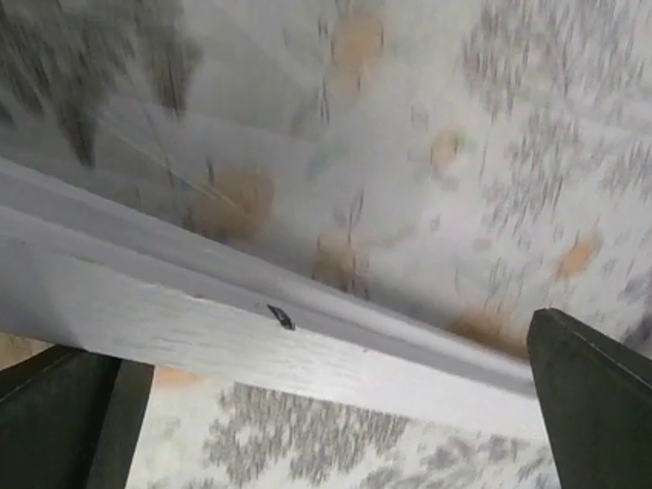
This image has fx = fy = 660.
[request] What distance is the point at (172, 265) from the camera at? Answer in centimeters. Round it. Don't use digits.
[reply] Thirteen centimetres
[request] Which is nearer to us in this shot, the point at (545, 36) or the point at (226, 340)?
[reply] The point at (226, 340)
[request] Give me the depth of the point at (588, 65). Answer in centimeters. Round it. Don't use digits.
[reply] Eighteen centimetres
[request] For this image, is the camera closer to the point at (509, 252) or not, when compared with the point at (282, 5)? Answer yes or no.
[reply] No
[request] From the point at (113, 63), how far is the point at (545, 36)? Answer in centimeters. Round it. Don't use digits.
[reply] Eleven centimetres
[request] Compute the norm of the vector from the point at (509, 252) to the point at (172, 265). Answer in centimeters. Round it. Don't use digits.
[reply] Twelve centimetres
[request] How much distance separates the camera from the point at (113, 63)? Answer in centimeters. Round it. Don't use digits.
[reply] Twelve centimetres
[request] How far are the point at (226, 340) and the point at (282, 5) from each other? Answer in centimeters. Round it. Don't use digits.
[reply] Seven centimetres
